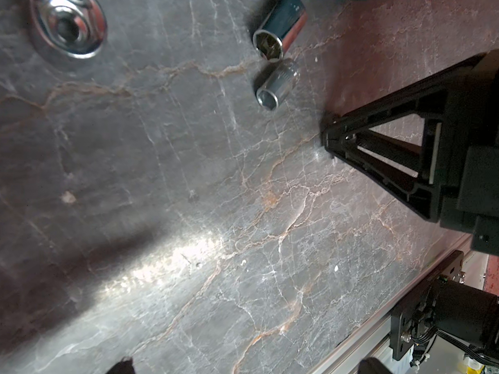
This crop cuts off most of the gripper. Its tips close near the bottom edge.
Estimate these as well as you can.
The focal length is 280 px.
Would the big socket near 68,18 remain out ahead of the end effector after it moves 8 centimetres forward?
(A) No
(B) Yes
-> A
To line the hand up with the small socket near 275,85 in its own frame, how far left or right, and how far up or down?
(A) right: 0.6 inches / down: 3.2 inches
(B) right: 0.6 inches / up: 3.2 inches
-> B
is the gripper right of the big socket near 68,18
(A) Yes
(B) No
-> A
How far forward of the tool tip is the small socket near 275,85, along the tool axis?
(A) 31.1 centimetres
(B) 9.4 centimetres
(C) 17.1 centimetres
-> B
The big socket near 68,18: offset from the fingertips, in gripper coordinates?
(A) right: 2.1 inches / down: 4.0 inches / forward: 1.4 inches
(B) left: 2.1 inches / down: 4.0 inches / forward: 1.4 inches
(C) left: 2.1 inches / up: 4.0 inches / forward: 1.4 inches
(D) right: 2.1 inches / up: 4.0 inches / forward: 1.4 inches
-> C
